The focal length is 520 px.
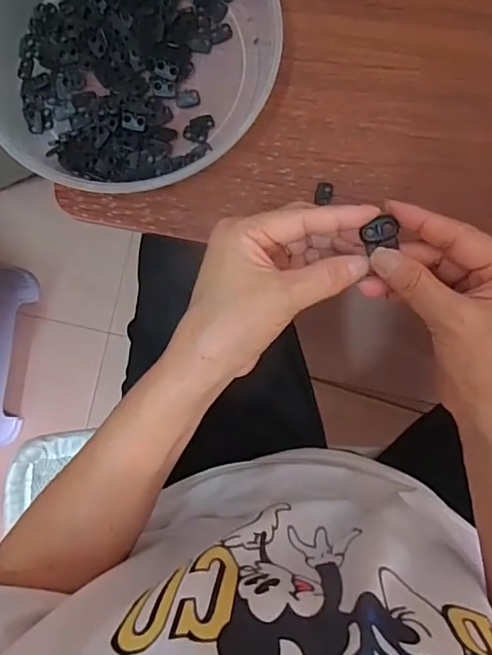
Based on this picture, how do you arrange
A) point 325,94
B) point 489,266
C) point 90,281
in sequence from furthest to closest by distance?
point 90,281, point 325,94, point 489,266

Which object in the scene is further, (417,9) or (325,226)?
(417,9)

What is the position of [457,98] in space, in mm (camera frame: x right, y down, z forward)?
(159, -172, 379)

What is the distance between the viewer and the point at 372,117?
1.290 ft

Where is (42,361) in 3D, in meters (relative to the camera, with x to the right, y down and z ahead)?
(-0.368, 0.060, 0.967)

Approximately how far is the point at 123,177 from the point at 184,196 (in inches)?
1.90

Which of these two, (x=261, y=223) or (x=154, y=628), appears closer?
(x=154, y=628)

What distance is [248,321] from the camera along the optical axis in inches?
11.01

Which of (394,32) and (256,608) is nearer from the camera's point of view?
(256,608)

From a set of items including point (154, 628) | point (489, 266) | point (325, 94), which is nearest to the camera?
point (154, 628)

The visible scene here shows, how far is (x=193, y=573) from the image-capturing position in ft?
0.901

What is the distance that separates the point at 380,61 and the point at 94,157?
23.5 cm

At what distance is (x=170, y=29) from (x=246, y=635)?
1.329ft

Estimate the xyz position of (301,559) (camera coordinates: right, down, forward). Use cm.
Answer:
(3.3, 13.7, 32.1)

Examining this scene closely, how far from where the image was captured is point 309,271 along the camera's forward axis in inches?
11.21

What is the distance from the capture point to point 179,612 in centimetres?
25.0

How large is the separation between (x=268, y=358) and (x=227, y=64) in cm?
26.3

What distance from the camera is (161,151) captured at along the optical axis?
397 millimetres

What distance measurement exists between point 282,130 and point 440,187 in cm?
12.8

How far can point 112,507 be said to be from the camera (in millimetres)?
321

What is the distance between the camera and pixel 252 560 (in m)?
0.301

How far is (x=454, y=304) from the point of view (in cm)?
27.4

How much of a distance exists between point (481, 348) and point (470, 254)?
52 mm
